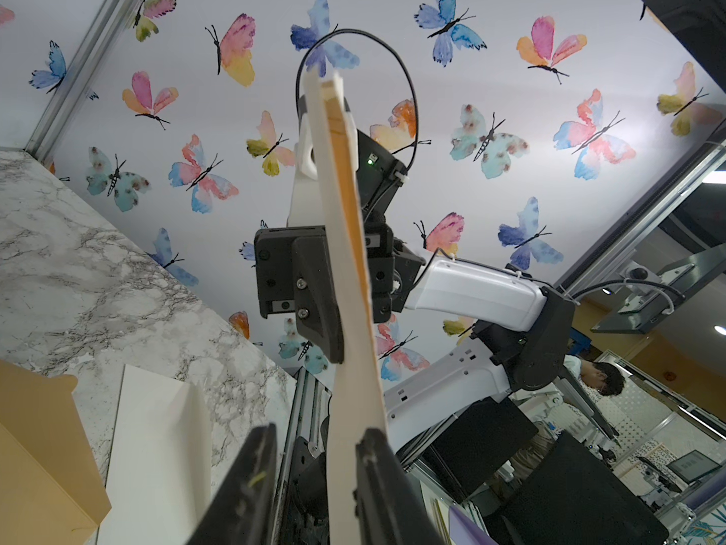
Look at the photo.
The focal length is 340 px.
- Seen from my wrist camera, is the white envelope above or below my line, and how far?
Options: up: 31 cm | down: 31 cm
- down: 31 cm
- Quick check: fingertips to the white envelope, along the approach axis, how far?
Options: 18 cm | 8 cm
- 18 cm
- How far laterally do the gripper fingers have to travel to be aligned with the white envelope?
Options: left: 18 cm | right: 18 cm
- left: 18 cm
